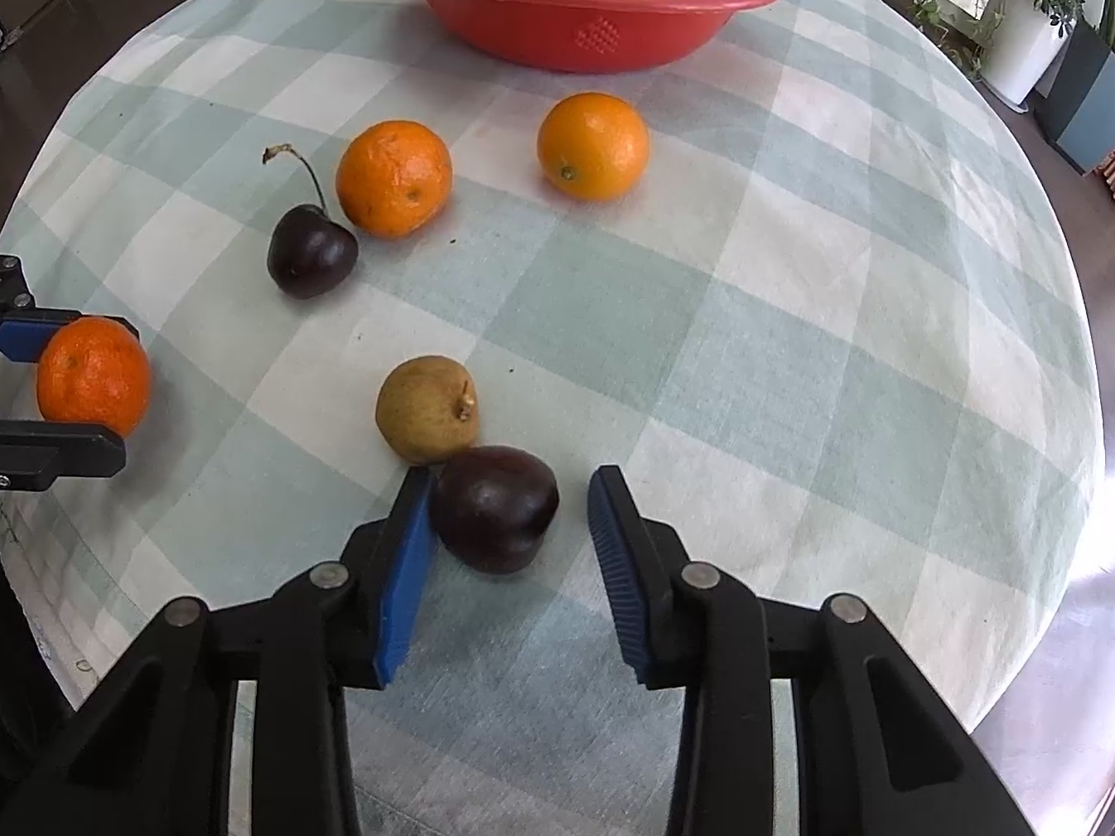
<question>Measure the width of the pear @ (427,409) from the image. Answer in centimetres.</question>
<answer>2.6 cm or so.</answer>
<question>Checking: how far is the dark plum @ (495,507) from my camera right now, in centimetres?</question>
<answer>Around 10.6 cm.</answer>
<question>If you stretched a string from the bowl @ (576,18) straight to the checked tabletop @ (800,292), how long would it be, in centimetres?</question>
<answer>Straight line: 12.4 cm.</answer>
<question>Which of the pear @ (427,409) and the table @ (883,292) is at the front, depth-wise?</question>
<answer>The nearer one is the pear.</answer>
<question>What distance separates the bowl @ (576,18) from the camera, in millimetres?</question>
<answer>154 mm.</answer>
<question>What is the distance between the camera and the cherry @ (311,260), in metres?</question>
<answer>It's 0.141 m away.</answer>
